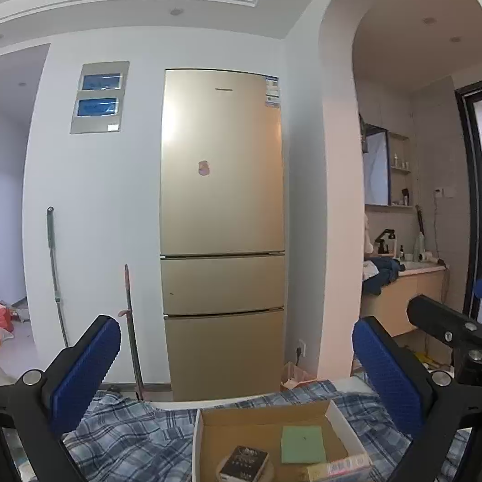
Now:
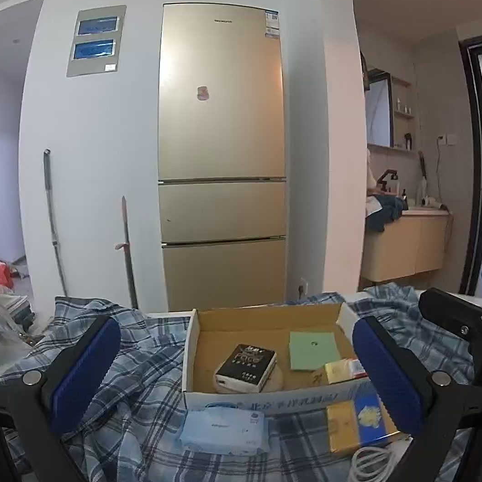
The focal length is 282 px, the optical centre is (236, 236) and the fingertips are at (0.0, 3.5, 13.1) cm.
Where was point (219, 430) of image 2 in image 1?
out of view
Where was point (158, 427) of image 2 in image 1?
out of view
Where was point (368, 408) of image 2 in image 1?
out of view
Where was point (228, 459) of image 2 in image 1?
out of view
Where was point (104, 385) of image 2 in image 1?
[128, 478]
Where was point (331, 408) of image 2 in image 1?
out of view
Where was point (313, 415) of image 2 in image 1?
out of view
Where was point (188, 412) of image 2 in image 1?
out of view
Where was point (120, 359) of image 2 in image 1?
[137, 454]
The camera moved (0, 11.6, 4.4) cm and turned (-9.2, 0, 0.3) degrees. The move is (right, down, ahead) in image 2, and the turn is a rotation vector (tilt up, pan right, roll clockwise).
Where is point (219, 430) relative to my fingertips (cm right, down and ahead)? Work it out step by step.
Same point in image 1: out of view, so can't triangulate
Depth ≈ 20.4 cm
Right of the camera ≈ -1.5 cm
Down from the camera ≈ 17.1 cm
Offset = (right, down, depth) - fingertips = (-1.5, 17.1, 20.4) - (0.0, 3.5, 13.1) = (-1.5, 13.6, 7.3) cm
If I closed now, would that point be between the fingertips? no
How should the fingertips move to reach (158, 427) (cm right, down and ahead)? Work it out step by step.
Same point in image 1: out of view, so can't triangulate
Depth ≈ 22.3 cm
Right of the camera ≈ -7.8 cm
Down from the camera ≈ 18.9 cm
Offset = (right, down, depth) - fingertips = (-7.8, 18.9, 22.3) - (0.0, 3.5, 13.1) = (-7.8, 15.4, 9.2) cm
If I closed now, would that point be between the fingertips? no
